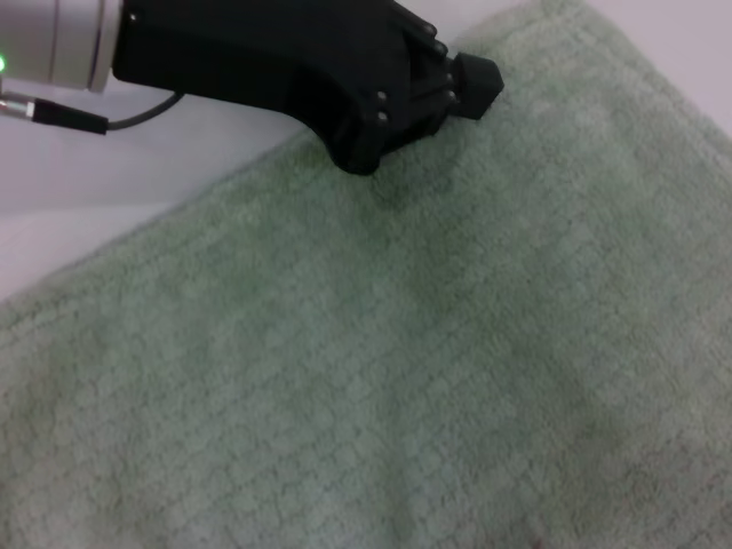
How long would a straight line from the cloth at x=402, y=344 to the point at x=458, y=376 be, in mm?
about 23 mm

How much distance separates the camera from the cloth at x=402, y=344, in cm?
about 24.7 cm

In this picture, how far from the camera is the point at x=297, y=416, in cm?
about 23.8 cm

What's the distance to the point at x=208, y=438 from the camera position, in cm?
about 23.6 cm

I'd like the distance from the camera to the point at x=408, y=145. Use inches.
about 11.1 in

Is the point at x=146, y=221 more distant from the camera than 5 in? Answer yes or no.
yes

